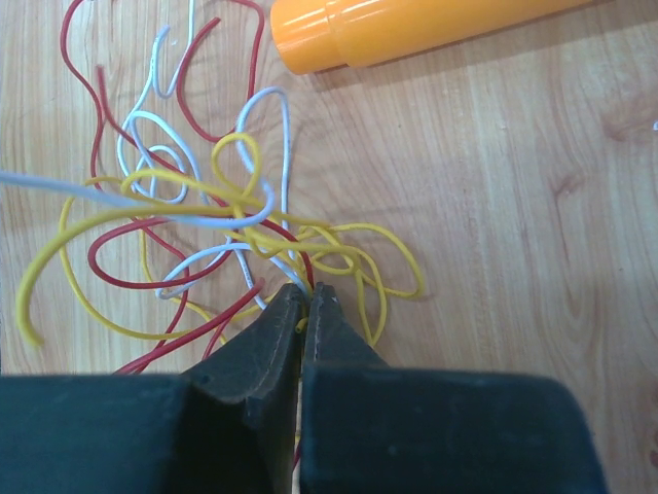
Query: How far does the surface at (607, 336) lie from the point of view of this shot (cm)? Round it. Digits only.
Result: 12
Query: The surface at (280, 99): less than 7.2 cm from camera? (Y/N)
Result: N
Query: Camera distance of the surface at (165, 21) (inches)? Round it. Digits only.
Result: 7
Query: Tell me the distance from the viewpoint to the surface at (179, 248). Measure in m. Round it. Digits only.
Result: 0.18
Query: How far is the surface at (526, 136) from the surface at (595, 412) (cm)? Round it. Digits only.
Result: 8
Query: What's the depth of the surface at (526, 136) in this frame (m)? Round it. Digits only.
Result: 0.13
